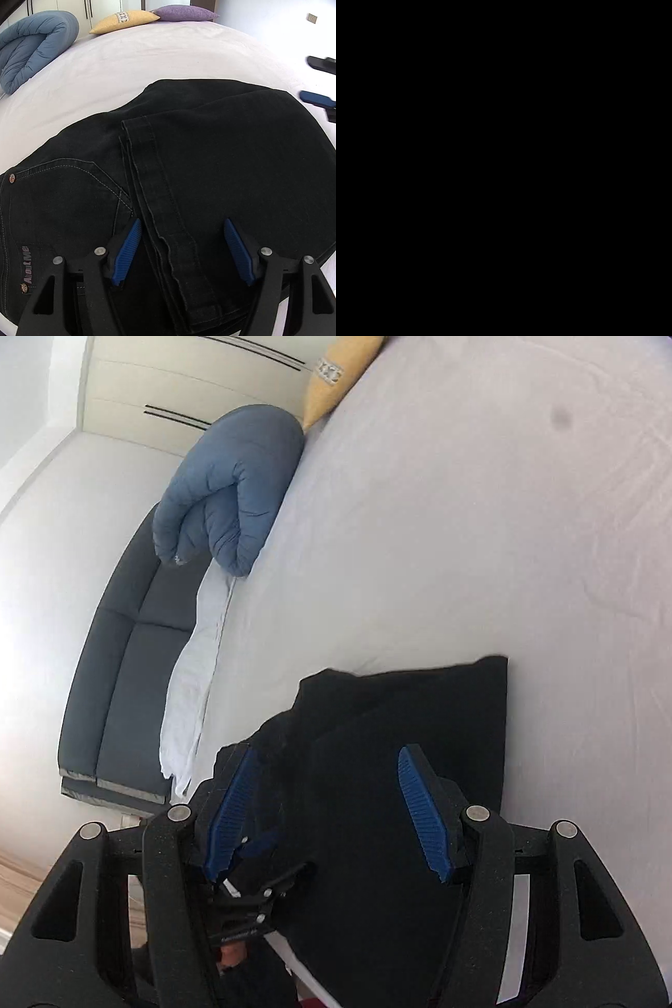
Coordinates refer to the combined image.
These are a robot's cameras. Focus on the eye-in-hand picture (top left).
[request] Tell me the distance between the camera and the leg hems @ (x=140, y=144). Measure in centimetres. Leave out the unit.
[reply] 14.3
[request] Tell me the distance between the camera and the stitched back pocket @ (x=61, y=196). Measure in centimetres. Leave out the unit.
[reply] 13.4
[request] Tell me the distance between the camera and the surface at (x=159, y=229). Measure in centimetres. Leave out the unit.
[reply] 11.0
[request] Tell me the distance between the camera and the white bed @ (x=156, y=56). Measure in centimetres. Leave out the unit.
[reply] 29.7
